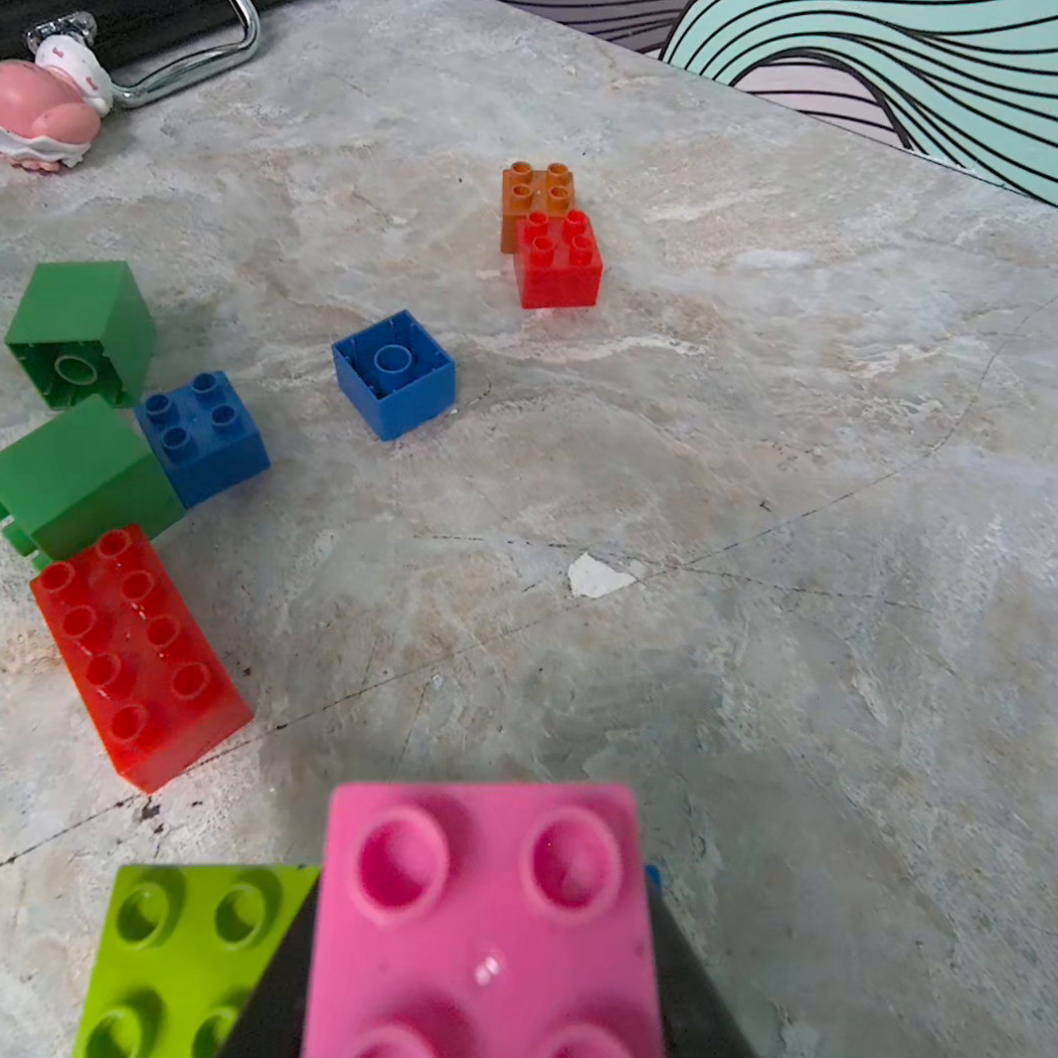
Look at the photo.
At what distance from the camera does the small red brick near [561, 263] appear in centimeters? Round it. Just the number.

28

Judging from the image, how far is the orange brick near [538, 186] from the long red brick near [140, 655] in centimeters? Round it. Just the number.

25

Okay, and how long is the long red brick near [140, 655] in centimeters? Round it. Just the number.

7

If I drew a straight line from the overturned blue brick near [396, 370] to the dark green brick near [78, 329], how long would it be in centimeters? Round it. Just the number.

11

